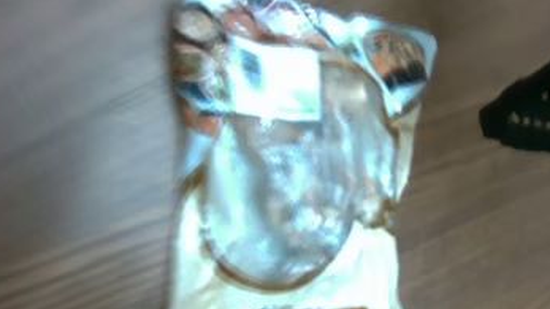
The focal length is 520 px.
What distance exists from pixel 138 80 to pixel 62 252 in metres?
0.10

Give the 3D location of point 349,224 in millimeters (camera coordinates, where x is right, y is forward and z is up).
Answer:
(43, 292, -40)

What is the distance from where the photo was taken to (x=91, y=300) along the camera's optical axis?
0.858ft

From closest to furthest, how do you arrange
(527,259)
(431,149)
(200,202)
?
(200,202) → (431,149) → (527,259)

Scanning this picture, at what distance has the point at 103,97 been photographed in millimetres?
271

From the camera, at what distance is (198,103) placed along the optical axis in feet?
0.91

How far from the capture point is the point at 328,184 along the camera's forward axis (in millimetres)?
289

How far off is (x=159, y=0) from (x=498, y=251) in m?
0.27

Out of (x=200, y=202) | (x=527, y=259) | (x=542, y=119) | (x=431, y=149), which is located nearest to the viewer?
(x=542, y=119)

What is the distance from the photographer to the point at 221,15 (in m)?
0.29

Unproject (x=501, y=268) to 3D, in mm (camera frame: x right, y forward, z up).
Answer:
(162, 350, -81)

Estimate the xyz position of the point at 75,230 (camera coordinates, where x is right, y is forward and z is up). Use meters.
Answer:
(-0.099, 0.262, -0.038)

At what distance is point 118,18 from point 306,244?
0.503 ft

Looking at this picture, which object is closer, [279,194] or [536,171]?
[279,194]

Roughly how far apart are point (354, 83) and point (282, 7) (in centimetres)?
5.9

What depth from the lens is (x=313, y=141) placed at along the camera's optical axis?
28.7 centimetres

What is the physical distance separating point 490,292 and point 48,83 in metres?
0.30

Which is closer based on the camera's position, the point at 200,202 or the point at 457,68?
the point at 200,202

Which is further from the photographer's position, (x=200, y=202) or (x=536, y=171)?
(x=536, y=171)

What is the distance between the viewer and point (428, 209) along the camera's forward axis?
0.33 meters

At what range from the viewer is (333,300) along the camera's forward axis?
28.8cm

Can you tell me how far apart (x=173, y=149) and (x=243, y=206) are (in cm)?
4.8

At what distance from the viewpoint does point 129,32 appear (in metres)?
0.28
